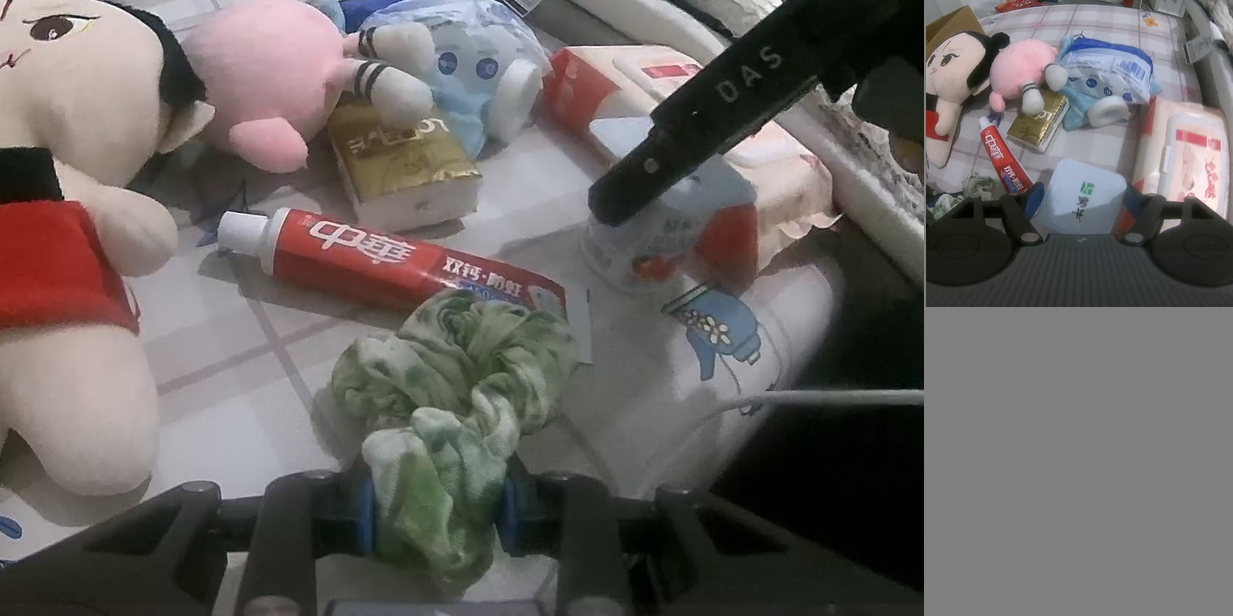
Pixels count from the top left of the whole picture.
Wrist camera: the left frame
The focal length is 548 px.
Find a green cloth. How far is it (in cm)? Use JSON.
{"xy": [460, 388], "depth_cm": 14.5}
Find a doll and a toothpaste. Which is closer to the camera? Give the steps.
Doll: at (4, 204), depth ≈ 12.3 cm
Toothpaste: at (390, 263), depth ≈ 20.7 cm
Compare the depths: 12.3 < 20.7
Closer to the camera: doll
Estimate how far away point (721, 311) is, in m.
0.248
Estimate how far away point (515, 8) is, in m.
0.436
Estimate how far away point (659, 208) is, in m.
0.198
